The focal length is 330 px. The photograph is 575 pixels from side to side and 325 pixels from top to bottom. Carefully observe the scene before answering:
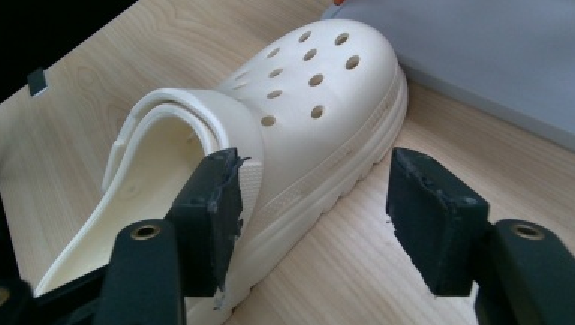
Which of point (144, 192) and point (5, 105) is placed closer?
point (144, 192)

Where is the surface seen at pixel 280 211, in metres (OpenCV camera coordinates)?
(-0.003, 0.025, 0.166)

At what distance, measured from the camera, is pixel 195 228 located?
0.07 meters

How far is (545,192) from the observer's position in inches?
6.87

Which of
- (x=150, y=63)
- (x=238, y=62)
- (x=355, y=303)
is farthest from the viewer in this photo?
(x=150, y=63)

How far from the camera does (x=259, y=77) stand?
0.606ft

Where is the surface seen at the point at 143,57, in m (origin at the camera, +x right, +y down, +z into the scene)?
(-0.155, -0.113, 0.346)

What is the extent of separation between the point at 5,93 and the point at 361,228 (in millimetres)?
466

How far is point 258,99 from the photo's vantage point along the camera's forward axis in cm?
16.7

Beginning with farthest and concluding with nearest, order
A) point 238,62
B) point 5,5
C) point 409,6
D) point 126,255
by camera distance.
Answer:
point 5,5, point 238,62, point 409,6, point 126,255

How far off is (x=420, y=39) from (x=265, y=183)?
17.3 centimetres

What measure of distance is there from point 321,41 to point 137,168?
0.13 meters

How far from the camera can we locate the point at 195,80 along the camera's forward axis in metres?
0.30

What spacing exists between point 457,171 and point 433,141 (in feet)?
0.08

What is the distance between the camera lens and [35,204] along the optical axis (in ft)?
0.93

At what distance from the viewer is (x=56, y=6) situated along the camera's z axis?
393mm

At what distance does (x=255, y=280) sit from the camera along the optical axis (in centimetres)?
18.7

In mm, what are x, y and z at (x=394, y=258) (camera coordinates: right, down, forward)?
(59, 53, 180)

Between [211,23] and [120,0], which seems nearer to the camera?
[211,23]

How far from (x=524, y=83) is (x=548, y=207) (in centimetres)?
7.8

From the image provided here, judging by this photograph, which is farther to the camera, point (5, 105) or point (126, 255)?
point (5, 105)

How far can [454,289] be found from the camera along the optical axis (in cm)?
7.8

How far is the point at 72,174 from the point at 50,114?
105 millimetres
